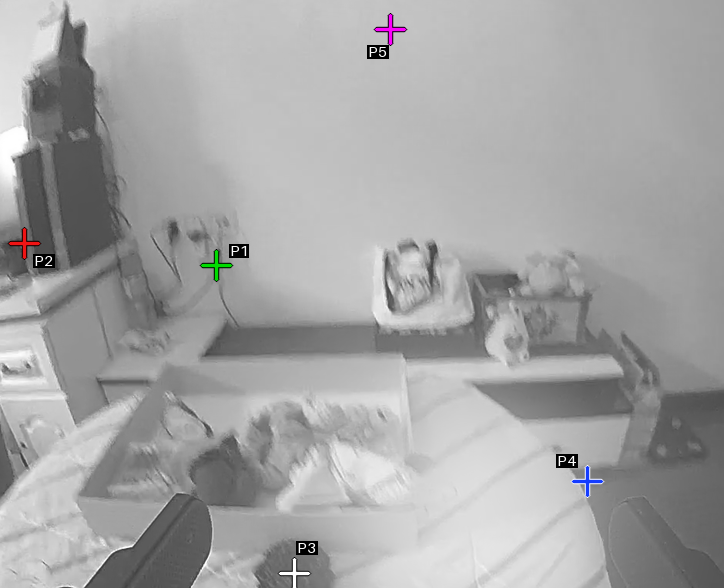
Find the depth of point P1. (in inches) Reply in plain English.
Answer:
The range from the camera to point P1 is 55.1 in.
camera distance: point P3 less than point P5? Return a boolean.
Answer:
True
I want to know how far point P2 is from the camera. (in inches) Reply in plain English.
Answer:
From the viewpoint of this photo, point P2 is 41.3 in away.
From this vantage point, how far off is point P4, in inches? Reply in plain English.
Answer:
The distance between the lens and point P4 is 44.0 in.
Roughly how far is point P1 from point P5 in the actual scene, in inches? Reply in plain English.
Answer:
The direct distance between point P1 and point P5 works out to 33.3 in.
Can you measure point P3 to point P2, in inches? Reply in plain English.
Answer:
Between point P3 and point P2, the distance is 48.5 in.
